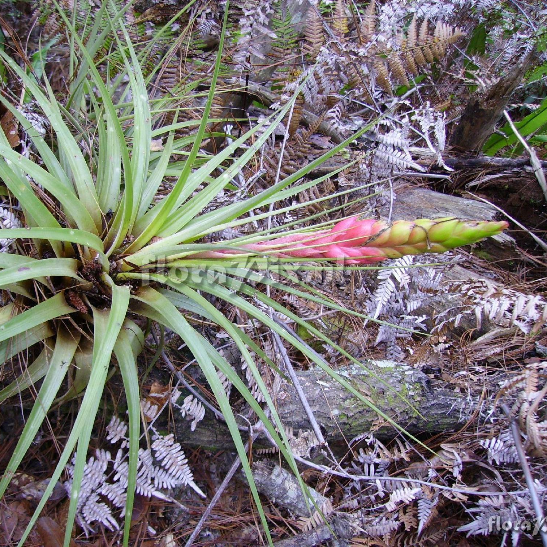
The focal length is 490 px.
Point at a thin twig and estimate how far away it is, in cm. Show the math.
Position in the image: (297, 385)
Endpoints: (274, 317), (322, 444)
Size in the image = √((322 - 274)² + (444 - 317)²) = 136 px
Actual size ≈ 17.6 cm
Depth = focal length · actual size / size in the image = 490 · 17.6 / 136 = 63.4 cm
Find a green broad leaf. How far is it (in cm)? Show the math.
Position in the image: (287, 335)
Endpoints: (190, 278), (422, 445)
Size in the image = √((422 - 190)² + (445 - 278)²) = 286 px
Actual size ≈ 29.8 cm
Depth = focal length · actual size / size in the image = 490 · 29.8 / 286 = 51.1 cm
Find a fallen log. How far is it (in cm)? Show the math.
Position in the image: (350, 410)
Endpoints: (175, 423), (477, 402)
Size in the image = √((477 - 175)² + (423 - 402)²) = 303 px
Actual size ≈ 42.4 cm
Depth = focal length · actual size / size in the image = 490 · 42.4 / 303 = 68.6 cm
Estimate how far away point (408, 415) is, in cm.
68.7
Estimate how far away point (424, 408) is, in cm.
68.4
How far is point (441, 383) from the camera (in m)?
0.701
